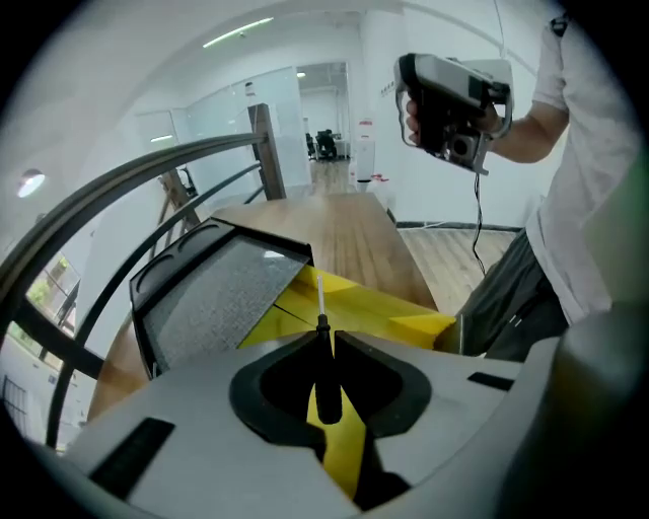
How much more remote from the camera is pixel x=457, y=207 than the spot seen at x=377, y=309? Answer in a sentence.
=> Pixel x=457, y=207 sits 43.9 inches further back.
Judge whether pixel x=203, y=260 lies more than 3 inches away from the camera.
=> yes
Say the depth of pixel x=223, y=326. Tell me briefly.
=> Approximately 4.7 inches.
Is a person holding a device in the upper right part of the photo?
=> Yes, a person is holding a grey and black device there.
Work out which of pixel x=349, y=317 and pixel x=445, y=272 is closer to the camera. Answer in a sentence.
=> Pixel x=349, y=317 is closer to the camera.
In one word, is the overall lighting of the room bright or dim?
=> Bright
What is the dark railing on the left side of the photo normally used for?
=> It is normally used to keep people from falling and to give them something to hold.
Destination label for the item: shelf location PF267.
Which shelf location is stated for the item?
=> Shelf location PF267
